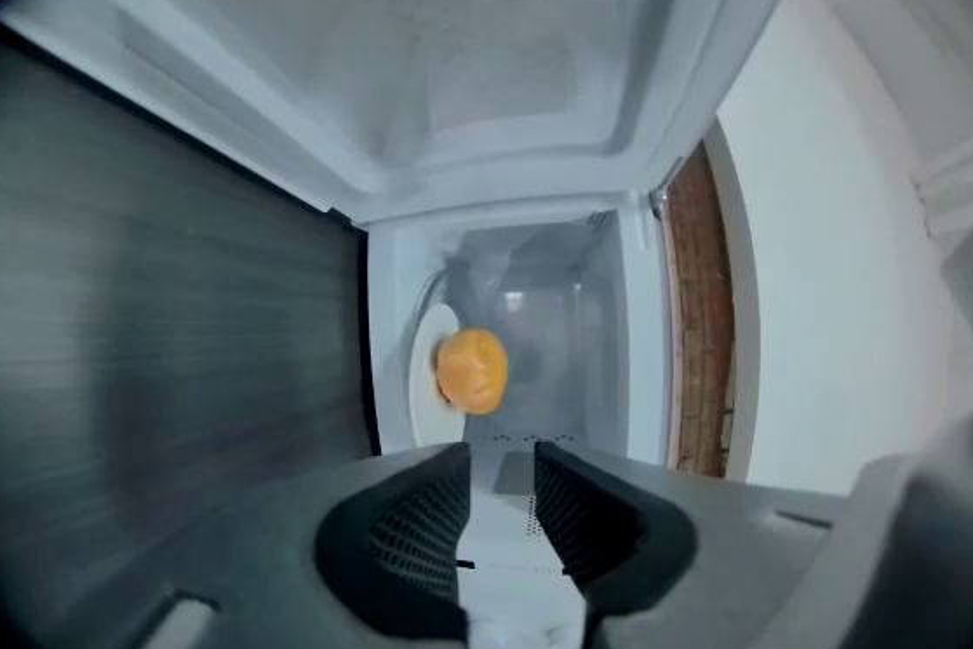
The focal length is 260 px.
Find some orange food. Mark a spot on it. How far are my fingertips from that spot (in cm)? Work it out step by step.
Where the fingertips would meet: at (524, 439), depth ≈ 11.0 cm
Orange food: at (470, 366), depth ≈ 21.6 cm
Ahead = object depth − fingertip depth = 21.6 − 11.0 = 10.6 cm
Right of the fingertips ≈ -3.8 cm
Down from the fingertips ≈ -1.4 cm
Distance = √(ahead² + right² + down²) = √(10.6² + (-3.8)² + (-1.4)²) = 11.3 cm
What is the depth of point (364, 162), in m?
0.138
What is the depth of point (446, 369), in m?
0.222
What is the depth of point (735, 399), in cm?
55.5
